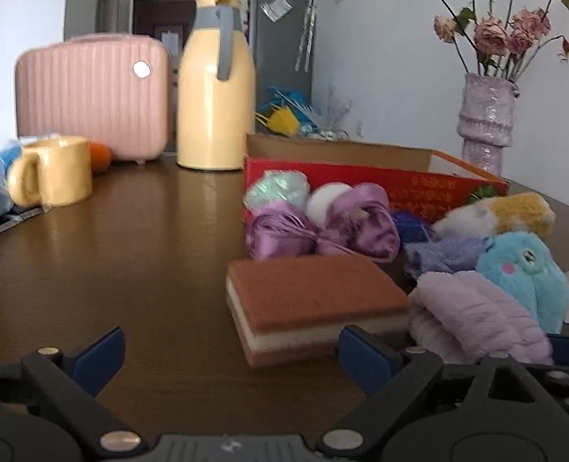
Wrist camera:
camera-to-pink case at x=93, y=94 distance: 583 mm
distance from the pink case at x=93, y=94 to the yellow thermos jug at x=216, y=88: 223 mm
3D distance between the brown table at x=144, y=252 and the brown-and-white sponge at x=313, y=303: 178 mm
